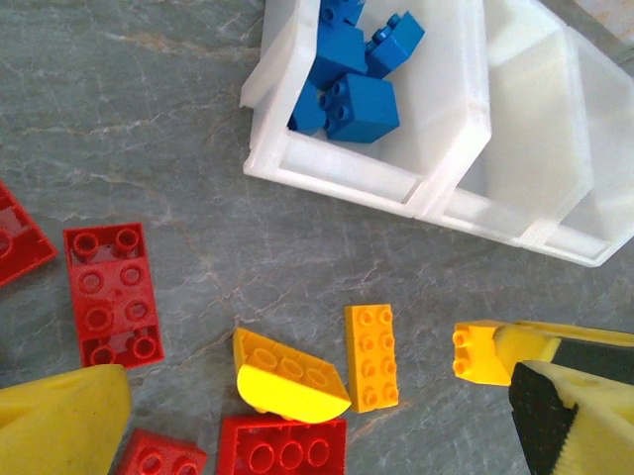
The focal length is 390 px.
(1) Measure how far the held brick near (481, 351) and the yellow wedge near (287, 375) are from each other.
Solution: 4.5 inches
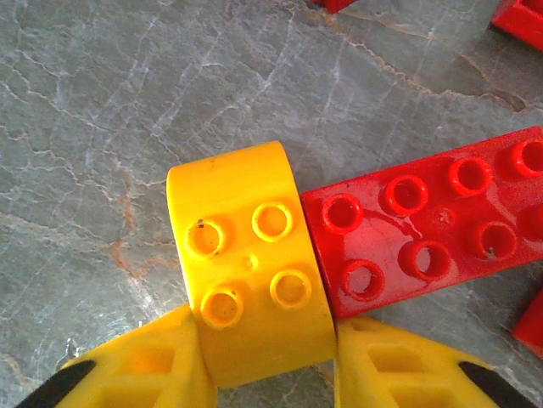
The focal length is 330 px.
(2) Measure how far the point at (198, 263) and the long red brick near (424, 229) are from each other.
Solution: 2.2 inches
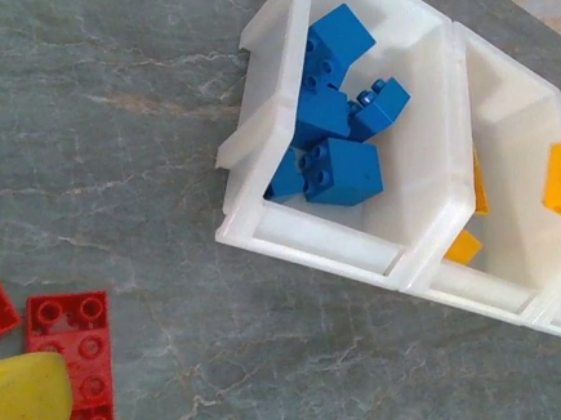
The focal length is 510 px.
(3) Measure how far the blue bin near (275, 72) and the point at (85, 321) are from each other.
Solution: 5.9 inches
